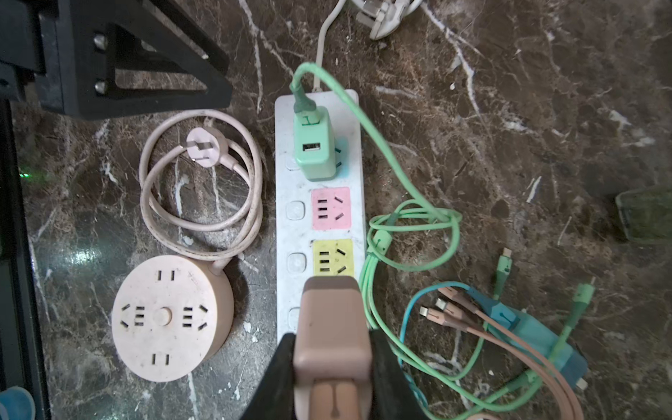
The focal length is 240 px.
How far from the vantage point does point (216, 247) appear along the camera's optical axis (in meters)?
0.244

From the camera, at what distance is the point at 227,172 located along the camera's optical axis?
0.825 feet

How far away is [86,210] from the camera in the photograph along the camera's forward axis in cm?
26.2

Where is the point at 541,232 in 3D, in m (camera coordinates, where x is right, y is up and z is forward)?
(0.186, -0.019, 0.221)

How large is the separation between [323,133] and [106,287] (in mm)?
276

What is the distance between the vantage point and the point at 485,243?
0.224 meters

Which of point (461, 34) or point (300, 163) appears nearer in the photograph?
point (300, 163)

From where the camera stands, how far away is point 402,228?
20.4 centimetres

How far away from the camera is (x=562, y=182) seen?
0.224 m

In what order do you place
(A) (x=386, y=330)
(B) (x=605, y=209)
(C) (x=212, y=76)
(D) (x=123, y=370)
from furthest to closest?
(D) (x=123, y=370) > (B) (x=605, y=209) > (A) (x=386, y=330) > (C) (x=212, y=76)

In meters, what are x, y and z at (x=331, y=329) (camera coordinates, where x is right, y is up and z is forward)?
(-0.002, -0.038, 0.083)

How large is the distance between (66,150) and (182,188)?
15.2cm

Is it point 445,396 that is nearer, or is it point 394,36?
point 445,396

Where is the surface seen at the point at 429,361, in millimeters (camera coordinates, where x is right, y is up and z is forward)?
(82, -126, 218)

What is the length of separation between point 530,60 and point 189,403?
1.485ft

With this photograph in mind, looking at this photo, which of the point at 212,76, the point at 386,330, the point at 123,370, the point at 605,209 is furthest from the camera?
the point at 123,370

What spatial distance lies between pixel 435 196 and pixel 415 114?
0.080 meters

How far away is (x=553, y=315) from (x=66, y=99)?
36.2cm

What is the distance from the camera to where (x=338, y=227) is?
20.7 centimetres

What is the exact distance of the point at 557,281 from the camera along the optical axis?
0.709 feet

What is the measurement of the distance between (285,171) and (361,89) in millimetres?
116

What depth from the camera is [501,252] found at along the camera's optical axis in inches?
8.75
